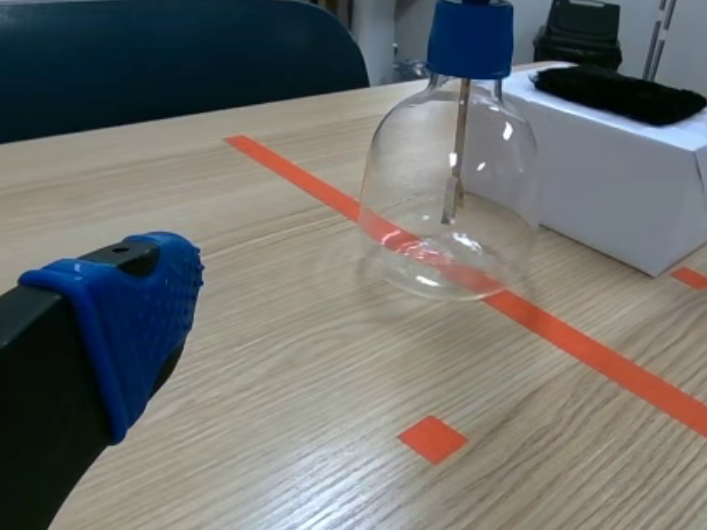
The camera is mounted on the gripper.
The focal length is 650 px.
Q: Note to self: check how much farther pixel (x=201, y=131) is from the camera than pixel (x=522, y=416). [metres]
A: 0.257m.
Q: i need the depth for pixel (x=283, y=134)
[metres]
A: 0.523m.
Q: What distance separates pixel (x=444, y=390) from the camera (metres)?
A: 0.270m.
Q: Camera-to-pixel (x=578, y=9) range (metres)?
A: 2.130m.
